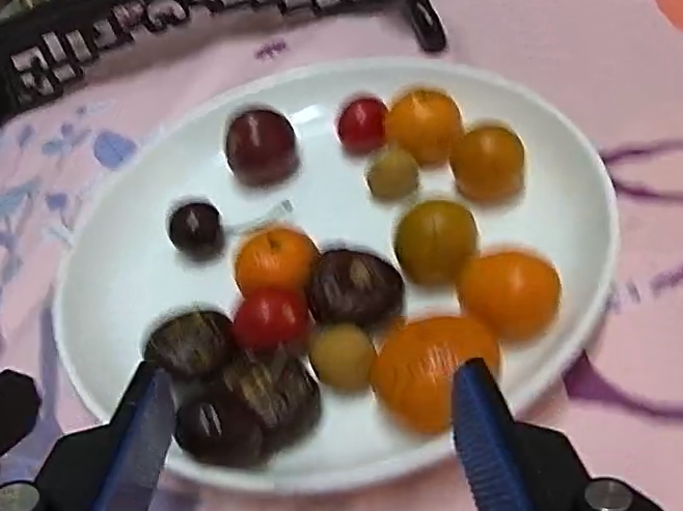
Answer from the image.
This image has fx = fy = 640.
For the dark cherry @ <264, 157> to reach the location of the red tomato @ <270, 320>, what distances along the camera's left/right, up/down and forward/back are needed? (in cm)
Right by 1.0 centimeters, then down by 7.1 centimeters, then back by 9.0 centimeters

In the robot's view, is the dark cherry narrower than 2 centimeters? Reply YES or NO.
NO

